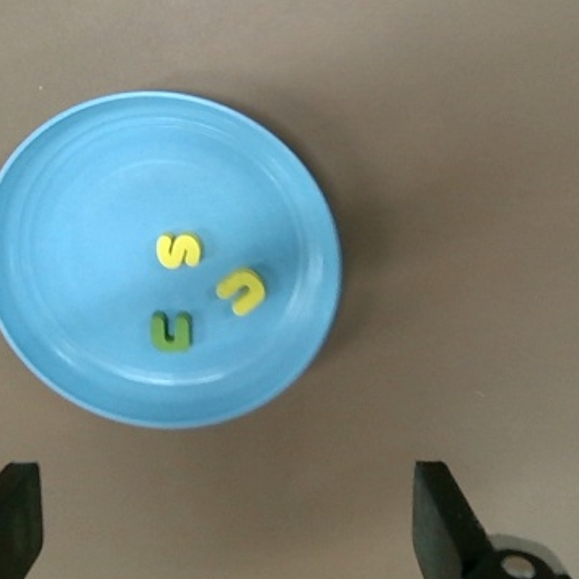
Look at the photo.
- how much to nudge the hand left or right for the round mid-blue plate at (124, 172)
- 7.0 centimeters left
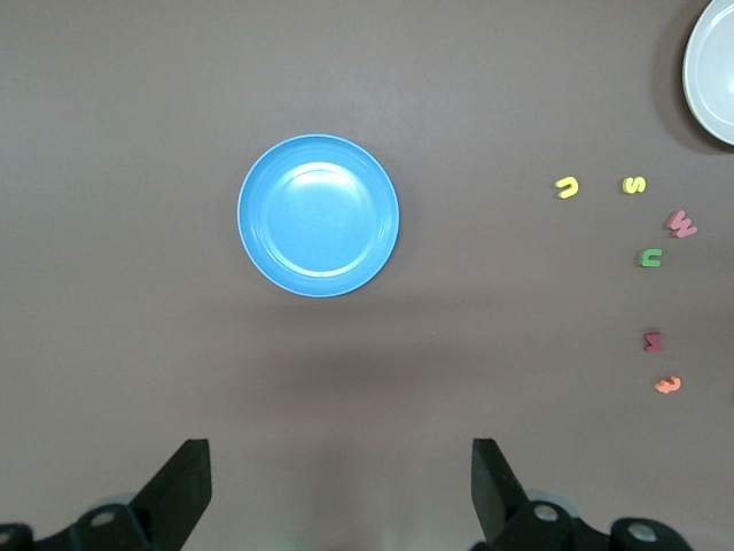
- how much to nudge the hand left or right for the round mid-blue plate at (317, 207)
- 5.8 centimeters left
